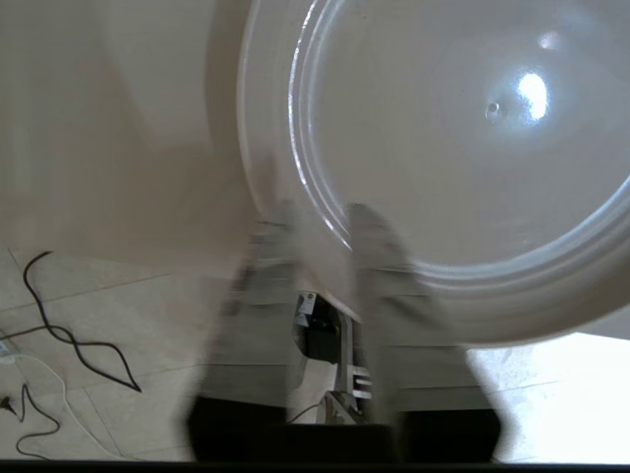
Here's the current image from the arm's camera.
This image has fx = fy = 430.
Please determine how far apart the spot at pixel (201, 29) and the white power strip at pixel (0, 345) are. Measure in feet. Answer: 4.9 ft
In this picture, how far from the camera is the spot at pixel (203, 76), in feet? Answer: 0.6 ft
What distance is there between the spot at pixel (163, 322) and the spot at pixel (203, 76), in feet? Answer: 4.0 ft
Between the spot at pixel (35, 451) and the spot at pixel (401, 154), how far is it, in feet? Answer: 5.9 ft
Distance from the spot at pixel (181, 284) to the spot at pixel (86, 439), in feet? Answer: 2.5 ft
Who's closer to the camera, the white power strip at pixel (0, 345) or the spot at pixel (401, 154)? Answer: the spot at pixel (401, 154)
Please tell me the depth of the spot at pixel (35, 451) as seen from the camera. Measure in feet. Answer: 4.7 ft
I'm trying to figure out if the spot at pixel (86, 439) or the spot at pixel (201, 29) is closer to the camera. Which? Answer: the spot at pixel (201, 29)
